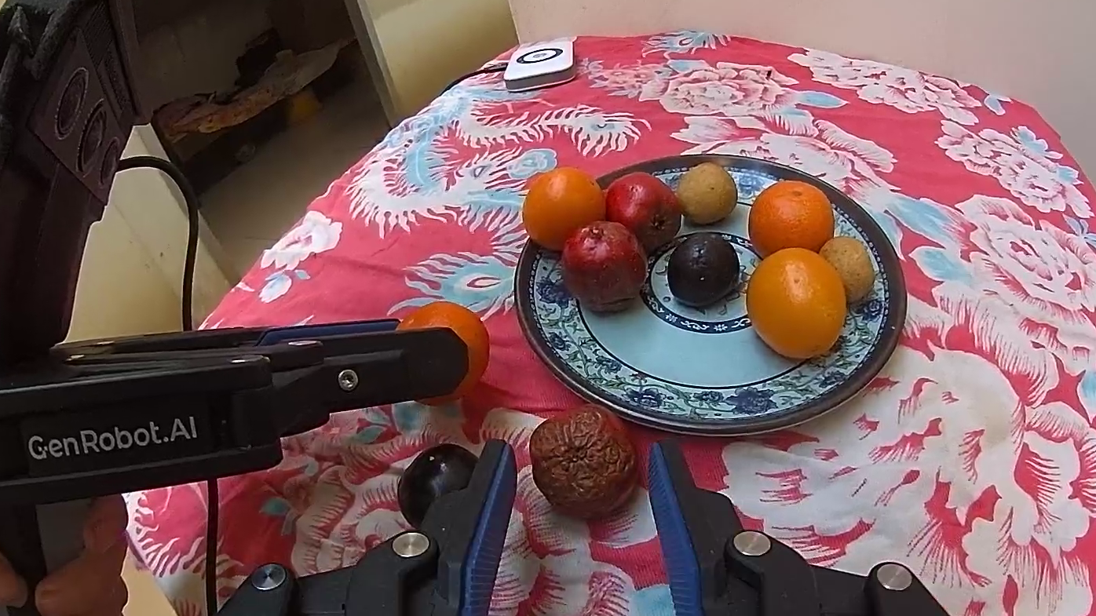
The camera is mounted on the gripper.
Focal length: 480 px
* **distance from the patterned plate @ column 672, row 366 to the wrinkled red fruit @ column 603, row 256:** 1.7 in
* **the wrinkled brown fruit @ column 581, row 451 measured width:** 1.1 in
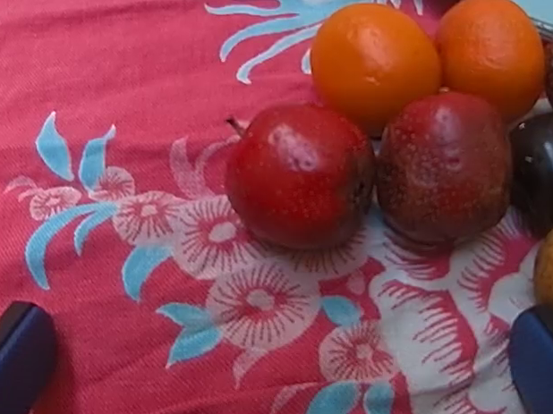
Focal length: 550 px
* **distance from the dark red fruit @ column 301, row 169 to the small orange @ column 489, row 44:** 2.3 in
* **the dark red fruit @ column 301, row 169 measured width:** 1.2 in
